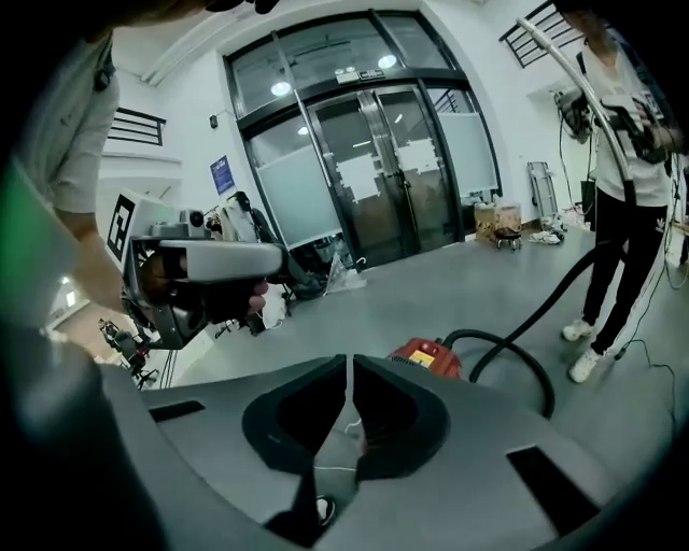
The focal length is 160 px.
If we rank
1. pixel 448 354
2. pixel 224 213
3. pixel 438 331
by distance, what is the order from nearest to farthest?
pixel 448 354, pixel 438 331, pixel 224 213

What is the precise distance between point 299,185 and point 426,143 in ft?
6.001

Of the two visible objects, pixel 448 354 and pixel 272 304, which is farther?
pixel 272 304

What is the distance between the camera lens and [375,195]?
2004 mm

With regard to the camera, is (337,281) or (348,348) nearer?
(348,348)

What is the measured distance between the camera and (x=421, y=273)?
176.3 cm

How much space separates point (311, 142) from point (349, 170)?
64.5cm

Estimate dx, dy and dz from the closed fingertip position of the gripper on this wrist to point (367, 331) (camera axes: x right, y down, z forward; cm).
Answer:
(17.0, 39.4, 113.6)

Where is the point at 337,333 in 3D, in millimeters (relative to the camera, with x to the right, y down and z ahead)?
(-81, 492, 1344)

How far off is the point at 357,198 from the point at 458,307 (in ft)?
5.631

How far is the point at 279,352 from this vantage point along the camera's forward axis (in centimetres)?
132.3

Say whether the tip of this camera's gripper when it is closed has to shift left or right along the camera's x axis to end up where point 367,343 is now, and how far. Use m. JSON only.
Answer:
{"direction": "right", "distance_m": 0.157}

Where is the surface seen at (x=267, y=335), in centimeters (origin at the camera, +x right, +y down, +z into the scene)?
(-86.7, 65.2, 161.5)

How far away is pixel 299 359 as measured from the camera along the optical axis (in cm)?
118.2

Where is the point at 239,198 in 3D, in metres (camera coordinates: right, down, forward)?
(-1.193, -0.857, 1.517)

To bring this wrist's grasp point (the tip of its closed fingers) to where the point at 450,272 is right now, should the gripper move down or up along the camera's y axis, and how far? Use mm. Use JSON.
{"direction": "up", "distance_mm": 83}

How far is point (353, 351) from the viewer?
111.1 cm

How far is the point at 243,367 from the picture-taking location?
1.249 metres

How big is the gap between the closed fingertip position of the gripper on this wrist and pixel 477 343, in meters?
1.120

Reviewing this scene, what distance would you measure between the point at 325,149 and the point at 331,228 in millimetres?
1074

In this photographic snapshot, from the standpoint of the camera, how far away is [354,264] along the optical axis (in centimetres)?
230.8

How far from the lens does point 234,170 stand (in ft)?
5.186

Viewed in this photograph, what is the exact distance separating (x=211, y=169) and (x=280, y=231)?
4.299ft

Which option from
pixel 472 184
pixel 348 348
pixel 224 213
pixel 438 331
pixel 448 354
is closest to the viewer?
pixel 448 354

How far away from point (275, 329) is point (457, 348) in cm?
169.6

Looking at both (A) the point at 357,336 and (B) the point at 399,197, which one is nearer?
(A) the point at 357,336

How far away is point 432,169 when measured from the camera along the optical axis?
6.050ft
